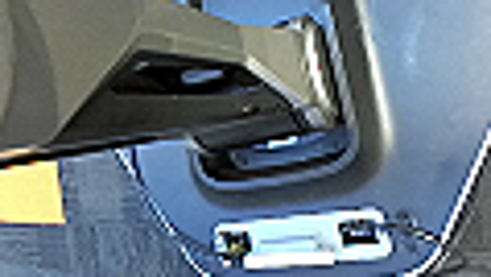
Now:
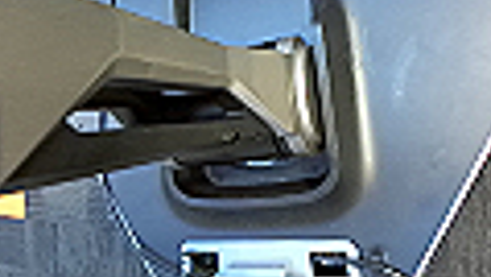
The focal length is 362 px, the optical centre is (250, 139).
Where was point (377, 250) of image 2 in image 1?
[403, 213]
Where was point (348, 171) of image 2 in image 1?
[368, 140]
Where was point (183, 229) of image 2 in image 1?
[214, 213]
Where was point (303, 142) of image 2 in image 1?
[319, 113]
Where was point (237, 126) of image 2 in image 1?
[255, 100]
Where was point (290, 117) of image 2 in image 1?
[307, 93]
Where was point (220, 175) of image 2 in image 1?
[245, 159]
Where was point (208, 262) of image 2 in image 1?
[241, 242]
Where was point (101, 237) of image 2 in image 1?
[137, 237]
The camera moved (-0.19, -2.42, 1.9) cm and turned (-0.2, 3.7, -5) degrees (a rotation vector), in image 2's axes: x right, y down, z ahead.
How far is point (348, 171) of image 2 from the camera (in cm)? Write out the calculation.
In image 1: (368, 140)
Lens distortion: small
Without the rotation = (368, 140) rotated by (0.2, -3.7, 5) degrees = (342, 148)
Shift in y = 148 - 171 = -23 px
Pixels from centre = 148 - 139 = 9 px
Depth = (focal length · move down - pixels from centre · move ahead) / shift = (362 · (-2.42) - 9 · 1.9) / (-23) = (-876.04 - 17.1) / (-23) = -893.14 / (-23) = 38.8 cm
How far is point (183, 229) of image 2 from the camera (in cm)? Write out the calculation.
In image 1: (214, 213)
Lens distortion: small
Without the rotation = (214, 213) rotated by (0.2, -3.7, 5) degrees = (184, 208)
Shift in y = 208 - 229 = -21 px
Pixels from centre = 208 - 139 = 69 px
Depth = (focal length · move down - pixels from centre · move ahead) / shift = (362 · (-2.42) - 69 · 1.9) / (-21) = (-876.04 - 131.1) / (-21) = -1007.14 / (-21) = 48.0 cm
